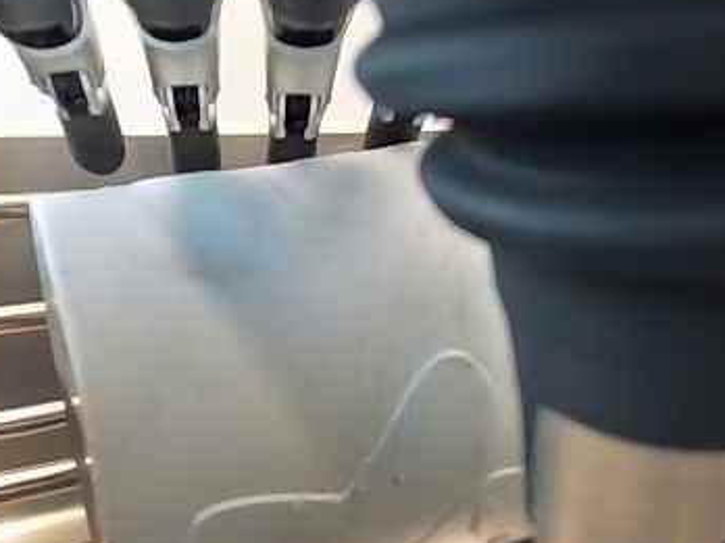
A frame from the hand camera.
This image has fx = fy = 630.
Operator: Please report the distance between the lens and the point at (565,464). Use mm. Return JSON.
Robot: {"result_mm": 66}
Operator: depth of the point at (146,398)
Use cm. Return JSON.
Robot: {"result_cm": 8.6}
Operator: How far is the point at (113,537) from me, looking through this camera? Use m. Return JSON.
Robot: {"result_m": 0.081}
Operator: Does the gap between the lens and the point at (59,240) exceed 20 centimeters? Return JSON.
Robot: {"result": false}
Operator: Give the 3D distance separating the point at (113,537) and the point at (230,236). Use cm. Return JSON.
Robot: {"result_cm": 4.5}
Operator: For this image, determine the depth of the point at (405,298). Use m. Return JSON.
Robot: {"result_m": 0.101}
